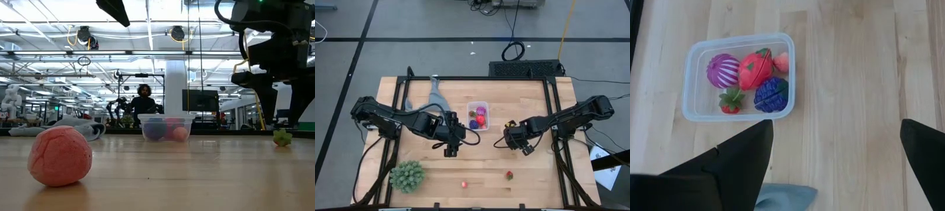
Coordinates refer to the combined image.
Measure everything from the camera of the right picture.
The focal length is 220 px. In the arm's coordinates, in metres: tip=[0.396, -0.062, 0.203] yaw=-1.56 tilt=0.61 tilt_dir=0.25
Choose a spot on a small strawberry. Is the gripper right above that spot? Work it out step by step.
Small strawberry: pixel (730, 101)
Where the gripper would land: (851, 140)
Offset right in the picture: about -0.177 m
Offset up in the picture: about 0.057 m
Picture right, in the arm's axes = (cos(yaw), sin(yaw)) = (cos(-1.56), sin(-1.56)) = (0.011, -1.000)
Picture up, in the arm's axes = (-sin(yaw), cos(yaw)) = (1.000, 0.011)
Move = offset right * picture right + offset up * picture up = -0.177 * (0.011, -1.000) + 0.057 * (1.000, 0.011) = (0.055, 0.178) m
New position = tip + move = (0.396, -0.062) + (0.055, 0.178) = (0.451, 0.116) m
Distance to move = sqrt(0.055^2 + 0.178^2) = 0.186 m
Lined up (within 0.02 m)? 0.186 >= 0.02, so no
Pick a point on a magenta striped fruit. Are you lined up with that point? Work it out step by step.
Magenta striped fruit: pixel (723, 70)
Where the gripper would land: (851, 140)
Offset right in the picture: about -0.187 m
Offset up in the picture: about 0.102 m
Picture right, in the arm's axes = (cos(yaw), sin(yaw)) = (cos(-1.56), sin(-1.56)) = (0.011, -1.000)
Picture up, in the arm's axes = (-sin(yaw), cos(yaw)) = (1.000, 0.011)
Move = offset right * picture right + offset up * picture up = -0.187 * (0.011, -1.000) + 0.102 * (1.000, 0.011) = (0.100, 0.188) m
New position = tip + move = (0.396, -0.062) + (0.100, 0.188) = (0.496, 0.126) m
Distance to move = sqrt(0.100^2 + 0.188^2) = 0.213 m
Lined up (within 0.02 m)? 0.213 >= 0.02, so no
